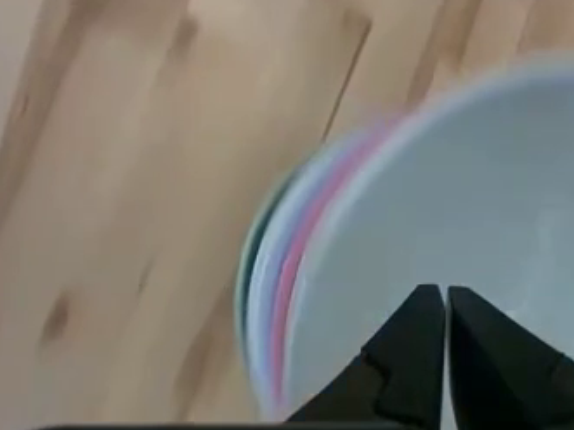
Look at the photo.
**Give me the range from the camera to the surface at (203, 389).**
29.6 centimeters

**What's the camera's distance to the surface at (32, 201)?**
27.6 centimeters

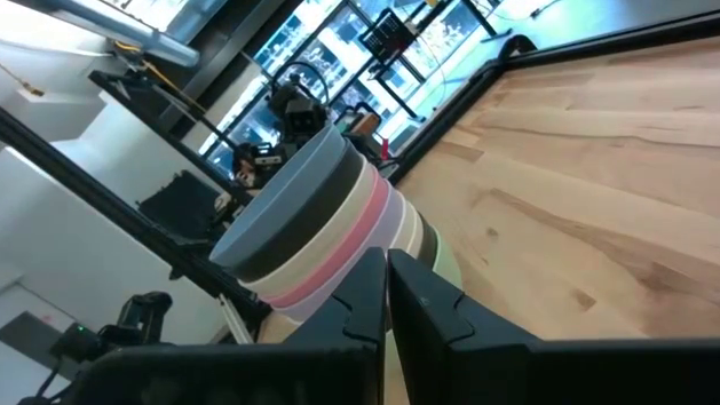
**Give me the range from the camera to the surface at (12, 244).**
339.4 centimeters

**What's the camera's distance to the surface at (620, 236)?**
27.8 centimeters

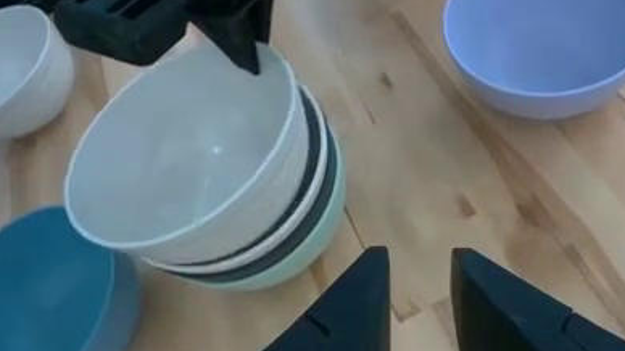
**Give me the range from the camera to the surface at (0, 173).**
58.8 centimeters

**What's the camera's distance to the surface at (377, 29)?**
49.6 centimeters

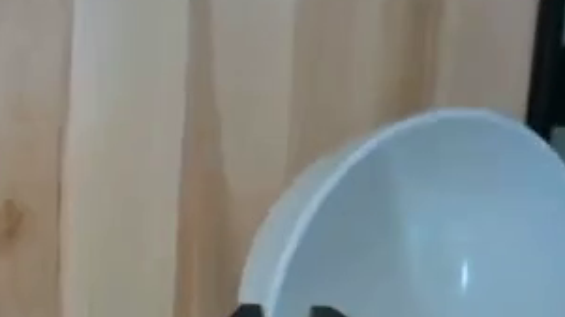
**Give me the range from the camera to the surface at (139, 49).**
22.8 centimeters

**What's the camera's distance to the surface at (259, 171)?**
25.5 centimeters

